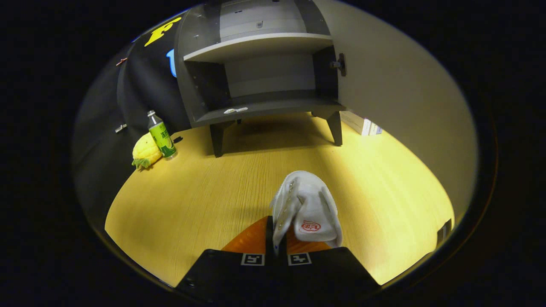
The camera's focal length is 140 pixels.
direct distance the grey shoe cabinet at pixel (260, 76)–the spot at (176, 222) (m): 0.579
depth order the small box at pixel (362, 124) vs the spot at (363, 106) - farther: small box at pixel (362, 124)
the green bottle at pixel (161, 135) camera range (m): 0.328
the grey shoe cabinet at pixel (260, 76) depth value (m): 0.448
